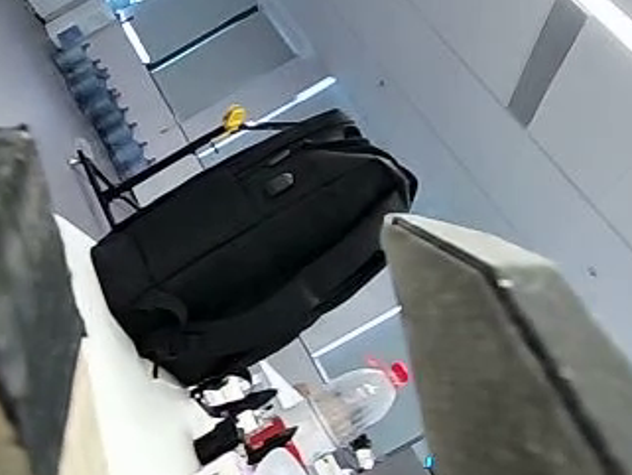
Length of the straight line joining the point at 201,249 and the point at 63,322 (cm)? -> About 67.6 centimetres apart.
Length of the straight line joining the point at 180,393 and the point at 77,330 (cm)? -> About 81.2 centimetres apart.
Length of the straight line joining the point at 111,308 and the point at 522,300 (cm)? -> About 71.9 centimetres apart.
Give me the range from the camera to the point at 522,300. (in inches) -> 2.7 inches or so.
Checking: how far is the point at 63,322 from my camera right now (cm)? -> It's 7.1 centimetres away.
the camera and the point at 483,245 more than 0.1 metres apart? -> no
